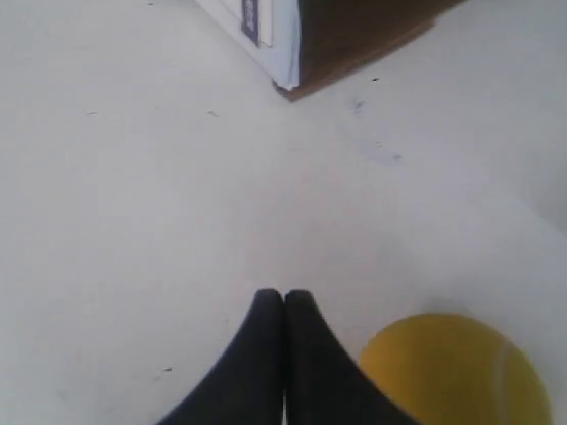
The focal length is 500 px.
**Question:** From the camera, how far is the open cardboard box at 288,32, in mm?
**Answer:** 206 mm

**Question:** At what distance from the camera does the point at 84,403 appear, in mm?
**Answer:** 175 mm

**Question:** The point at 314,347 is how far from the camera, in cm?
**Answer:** 9.0 cm

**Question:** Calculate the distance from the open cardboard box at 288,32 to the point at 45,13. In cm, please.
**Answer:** 14.9 cm

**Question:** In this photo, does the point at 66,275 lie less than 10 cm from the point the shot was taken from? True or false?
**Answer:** False

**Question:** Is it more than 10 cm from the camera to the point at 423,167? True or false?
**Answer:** True

